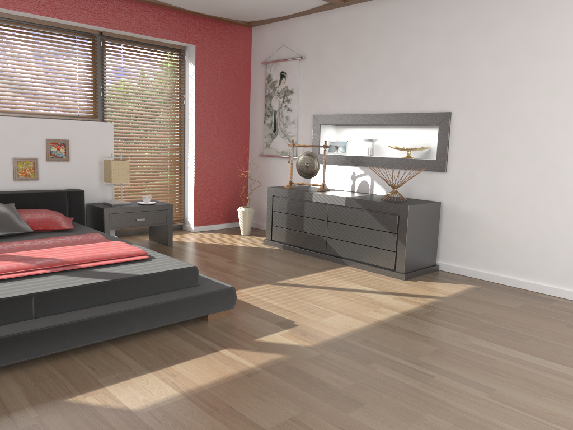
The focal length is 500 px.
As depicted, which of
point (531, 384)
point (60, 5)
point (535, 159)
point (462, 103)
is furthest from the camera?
point (60, 5)

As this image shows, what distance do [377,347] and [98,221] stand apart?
9.84 ft

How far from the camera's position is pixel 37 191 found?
4319 millimetres

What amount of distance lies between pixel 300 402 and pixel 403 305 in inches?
59.3

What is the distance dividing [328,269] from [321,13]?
2721 millimetres

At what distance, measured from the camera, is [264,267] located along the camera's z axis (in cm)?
424

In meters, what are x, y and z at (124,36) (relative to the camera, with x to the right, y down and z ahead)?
(-1.66, -1.84, 5.09)

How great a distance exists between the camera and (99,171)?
483cm

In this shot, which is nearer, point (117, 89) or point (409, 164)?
point (409, 164)

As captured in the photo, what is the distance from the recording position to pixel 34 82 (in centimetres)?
459

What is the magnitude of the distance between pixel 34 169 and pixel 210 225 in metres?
2.08

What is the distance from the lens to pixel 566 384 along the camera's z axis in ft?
7.54

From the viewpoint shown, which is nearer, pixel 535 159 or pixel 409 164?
pixel 535 159

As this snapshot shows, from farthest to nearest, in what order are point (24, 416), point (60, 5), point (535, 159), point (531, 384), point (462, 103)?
point (60, 5) → point (462, 103) → point (535, 159) → point (531, 384) → point (24, 416)

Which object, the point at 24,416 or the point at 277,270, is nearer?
the point at 24,416

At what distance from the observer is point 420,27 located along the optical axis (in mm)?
4365

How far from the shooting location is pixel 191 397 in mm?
2062

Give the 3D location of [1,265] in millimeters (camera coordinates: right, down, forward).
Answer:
(-1519, 267, 2644)

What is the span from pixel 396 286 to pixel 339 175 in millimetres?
1679

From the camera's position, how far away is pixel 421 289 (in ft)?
12.3

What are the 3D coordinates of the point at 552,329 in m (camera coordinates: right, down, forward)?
(1.61, 0.69, 3.01)

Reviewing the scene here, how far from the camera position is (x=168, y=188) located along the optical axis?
18.9 feet

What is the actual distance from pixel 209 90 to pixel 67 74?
5.04ft
